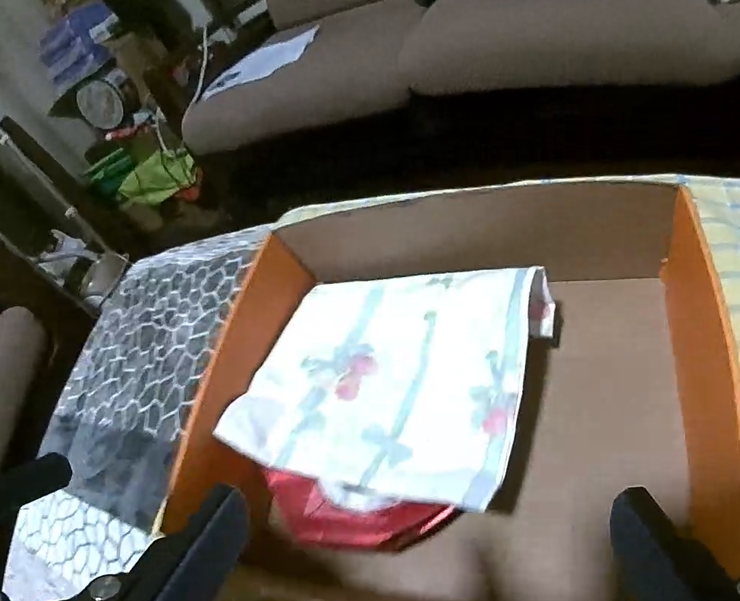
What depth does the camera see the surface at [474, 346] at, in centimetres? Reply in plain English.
Looks like 28.2cm.
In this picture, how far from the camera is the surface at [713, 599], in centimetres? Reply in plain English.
Its depth is about 5.2cm.
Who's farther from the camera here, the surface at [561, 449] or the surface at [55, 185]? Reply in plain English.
That would be the surface at [55, 185].
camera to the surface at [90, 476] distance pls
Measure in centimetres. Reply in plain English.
Maybe 44.2cm.
